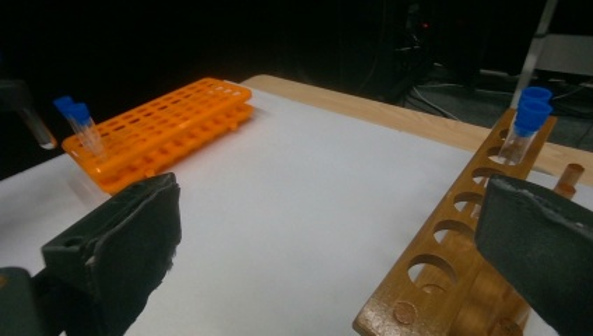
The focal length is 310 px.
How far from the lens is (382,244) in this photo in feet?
0.887

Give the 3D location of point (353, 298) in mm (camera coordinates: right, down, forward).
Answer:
(44, 102, 235)

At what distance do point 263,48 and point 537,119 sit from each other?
1527mm

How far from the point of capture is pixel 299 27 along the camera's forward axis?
1529 mm

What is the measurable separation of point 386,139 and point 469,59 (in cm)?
143.6

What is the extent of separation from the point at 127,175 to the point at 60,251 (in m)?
0.355

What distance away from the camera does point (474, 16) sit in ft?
4.630

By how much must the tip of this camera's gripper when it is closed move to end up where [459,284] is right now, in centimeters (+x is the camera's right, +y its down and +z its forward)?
(7.0, 5.0, 3.3)

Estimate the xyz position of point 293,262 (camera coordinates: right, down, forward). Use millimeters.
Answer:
(-3, 84, 267)

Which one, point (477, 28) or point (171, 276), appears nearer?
point (171, 276)

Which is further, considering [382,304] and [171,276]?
[171,276]

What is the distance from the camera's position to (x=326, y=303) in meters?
0.235

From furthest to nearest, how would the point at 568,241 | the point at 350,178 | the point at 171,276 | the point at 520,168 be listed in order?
the point at 350,178
the point at 171,276
the point at 520,168
the point at 568,241

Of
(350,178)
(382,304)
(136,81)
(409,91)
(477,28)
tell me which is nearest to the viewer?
(382,304)

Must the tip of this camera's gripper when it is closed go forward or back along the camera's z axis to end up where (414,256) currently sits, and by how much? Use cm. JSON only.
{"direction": "forward", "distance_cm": 4.7}

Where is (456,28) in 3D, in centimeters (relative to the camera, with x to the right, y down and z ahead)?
(85.7, -73.9, 160.9)

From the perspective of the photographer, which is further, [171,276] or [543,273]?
[171,276]

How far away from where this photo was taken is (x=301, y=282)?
252mm

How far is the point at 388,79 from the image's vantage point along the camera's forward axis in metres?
1.613

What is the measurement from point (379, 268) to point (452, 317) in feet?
0.392

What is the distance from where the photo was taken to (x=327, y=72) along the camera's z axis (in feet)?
5.213

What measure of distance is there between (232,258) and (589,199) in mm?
334

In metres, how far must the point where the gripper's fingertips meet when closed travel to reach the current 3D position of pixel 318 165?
0.261

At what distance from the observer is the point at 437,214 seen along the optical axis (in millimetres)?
181

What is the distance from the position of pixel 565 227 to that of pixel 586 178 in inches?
14.59

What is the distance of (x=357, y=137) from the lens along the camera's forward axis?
0.409 meters

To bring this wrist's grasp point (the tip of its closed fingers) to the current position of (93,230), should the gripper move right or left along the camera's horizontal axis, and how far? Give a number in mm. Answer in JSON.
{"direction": "left", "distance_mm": 49}
